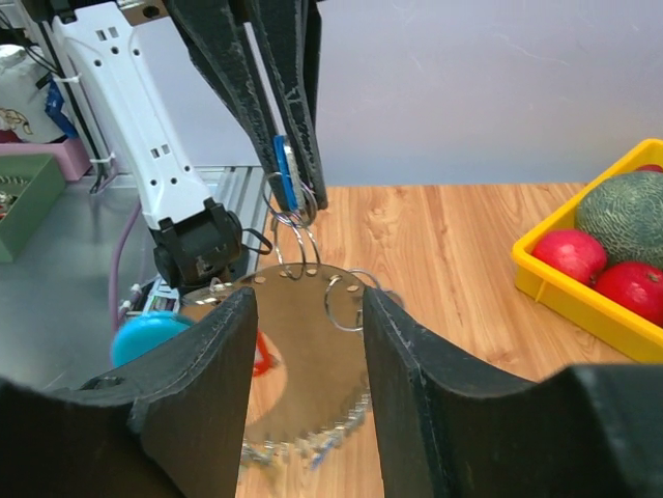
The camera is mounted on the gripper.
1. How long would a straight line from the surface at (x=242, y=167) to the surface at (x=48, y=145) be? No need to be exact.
31 cm
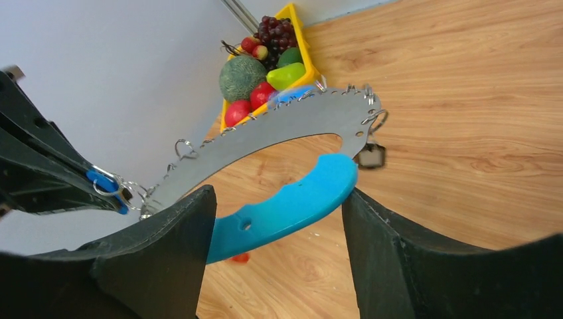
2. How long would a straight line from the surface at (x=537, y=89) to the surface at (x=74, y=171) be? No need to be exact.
46 cm
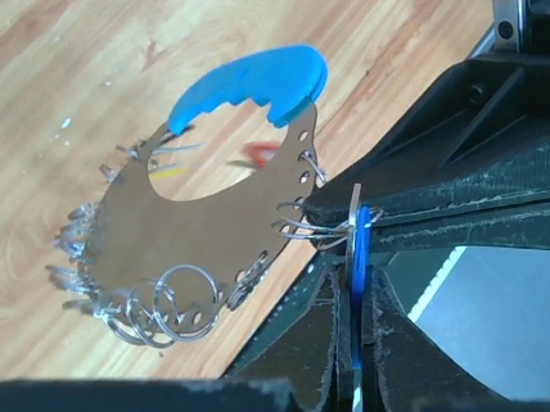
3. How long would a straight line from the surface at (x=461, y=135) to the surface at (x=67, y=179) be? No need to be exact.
31 cm
